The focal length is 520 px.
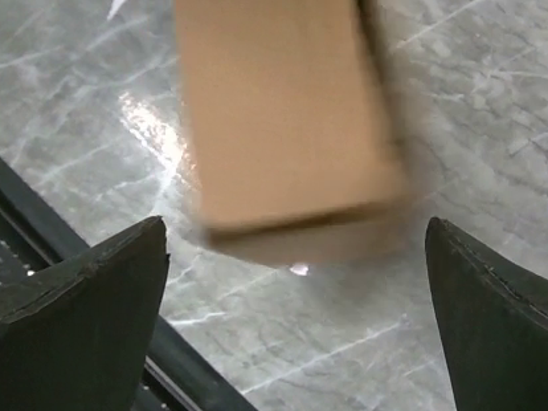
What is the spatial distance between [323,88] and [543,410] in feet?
0.332

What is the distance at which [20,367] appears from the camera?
0.083 m

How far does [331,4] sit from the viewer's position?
0.155 m

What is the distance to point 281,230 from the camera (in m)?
0.149

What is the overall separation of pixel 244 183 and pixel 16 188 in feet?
0.696

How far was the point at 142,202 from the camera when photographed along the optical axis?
29.4 cm

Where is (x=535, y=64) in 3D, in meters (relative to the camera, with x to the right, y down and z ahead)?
(0.129, -0.070, 0.243)

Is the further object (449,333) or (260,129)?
(260,129)

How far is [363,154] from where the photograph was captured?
5.56 inches

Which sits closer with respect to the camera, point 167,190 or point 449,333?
point 449,333

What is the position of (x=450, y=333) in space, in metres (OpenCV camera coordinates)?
(0.043, 0.031, 0.127)

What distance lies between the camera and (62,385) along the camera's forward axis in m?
0.096

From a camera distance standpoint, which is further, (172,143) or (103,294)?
(172,143)

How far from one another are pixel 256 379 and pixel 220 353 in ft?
0.078

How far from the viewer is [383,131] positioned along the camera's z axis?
0.141 m

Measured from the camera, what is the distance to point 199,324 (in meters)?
0.290

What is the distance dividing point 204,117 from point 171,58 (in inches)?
5.43

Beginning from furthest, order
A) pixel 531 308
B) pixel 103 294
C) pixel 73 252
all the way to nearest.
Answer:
pixel 73 252 > pixel 103 294 > pixel 531 308

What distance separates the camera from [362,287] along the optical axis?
26.9 cm

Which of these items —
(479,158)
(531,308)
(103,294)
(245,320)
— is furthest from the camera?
(245,320)

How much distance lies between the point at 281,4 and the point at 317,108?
39 millimetres

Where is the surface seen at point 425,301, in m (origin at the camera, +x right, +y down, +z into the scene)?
(0.077, 0.048, 0.263)

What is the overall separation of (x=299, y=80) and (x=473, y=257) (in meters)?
0.074
